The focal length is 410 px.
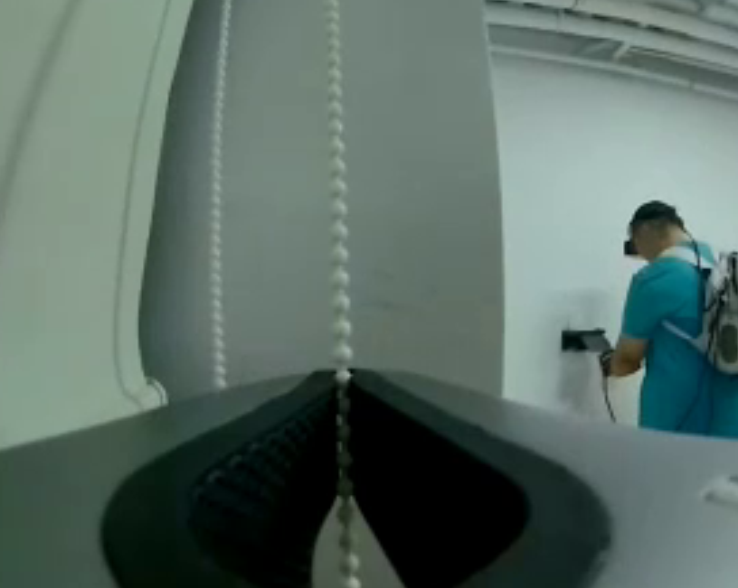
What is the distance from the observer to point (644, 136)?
207.9 cm

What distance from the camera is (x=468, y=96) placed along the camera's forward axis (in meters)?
0.251

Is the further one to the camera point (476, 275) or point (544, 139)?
point (544, 139)

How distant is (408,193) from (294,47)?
0.428 ft

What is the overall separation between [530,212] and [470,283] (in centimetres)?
195.8

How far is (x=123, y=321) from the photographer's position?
220 mm

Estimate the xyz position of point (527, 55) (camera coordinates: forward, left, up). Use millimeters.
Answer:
(1921, -910, 1271)

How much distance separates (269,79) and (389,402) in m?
0.231

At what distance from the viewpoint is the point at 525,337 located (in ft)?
6.665

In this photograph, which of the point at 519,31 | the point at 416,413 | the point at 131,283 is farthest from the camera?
the point at 519,31

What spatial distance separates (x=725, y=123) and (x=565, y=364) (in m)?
2.034

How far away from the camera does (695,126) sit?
212.2 cm

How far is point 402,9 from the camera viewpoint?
0.248m

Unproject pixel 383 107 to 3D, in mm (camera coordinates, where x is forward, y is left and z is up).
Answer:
(247, -11, 121)

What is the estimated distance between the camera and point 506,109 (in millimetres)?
1977

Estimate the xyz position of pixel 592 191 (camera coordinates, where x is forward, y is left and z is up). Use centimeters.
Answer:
(204.8, -123.2, 50.9)

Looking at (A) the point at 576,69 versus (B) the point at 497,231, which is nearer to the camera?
(B) the point at 497,231

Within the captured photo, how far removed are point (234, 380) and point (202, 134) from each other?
0.510 feet

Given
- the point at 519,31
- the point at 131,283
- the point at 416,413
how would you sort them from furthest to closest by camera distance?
1. the point at 519,31
2. the point at 131,283
3. the point at 416,413

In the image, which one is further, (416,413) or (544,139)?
(544,139)

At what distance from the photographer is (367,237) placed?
24.7 cm

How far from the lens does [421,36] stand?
24.9 cm

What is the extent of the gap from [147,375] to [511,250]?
1974mm
